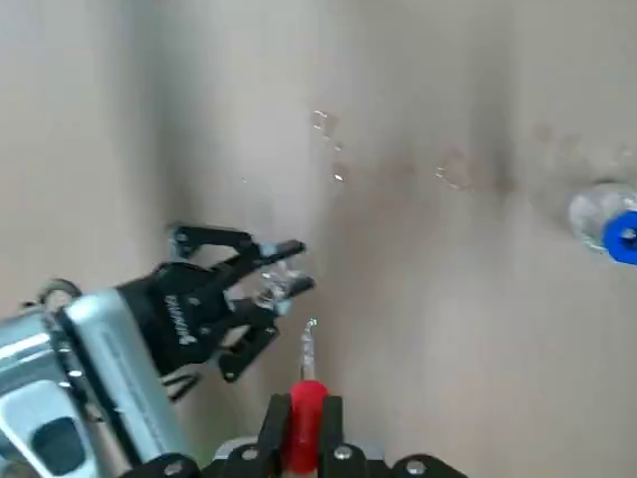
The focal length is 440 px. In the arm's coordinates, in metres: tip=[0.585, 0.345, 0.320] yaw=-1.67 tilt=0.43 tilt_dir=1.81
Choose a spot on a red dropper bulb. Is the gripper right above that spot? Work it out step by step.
Red dropper bulb: pixel (302, 425)
Going straight down, the gripper lands at: (448, 244)
Offset right in the image ≈ 0.003 m
Offset up in the image ≈ 0.005 m, ignoring height (the point only appears below the landing spot because of the viewpoint)
Image right, in the arm's axes = (cos(yaw), sin(yaw)) = (cos(-1.67), sin(-1.67)) = (-0.099, -0.995)
Image up, in the arm's axes = (-sin(yaw), cos(yaw)) = (0.995, -0.099)
Move = offset right · image right + offset up · image up = 0.003 · (-0.099, -0.995) + 0.005 · (0.995, -0.099) = (0.005, -0.003) m
Goal = tip + move = (0.585, 0.345) + (0.005, -0.003) = (0.590, 0.342) m
Length of the move = √(0.005² + (-0.003)²) = 0.006 m
Lined up (within 0.02 m)? 0.006 < 0.02, so yes
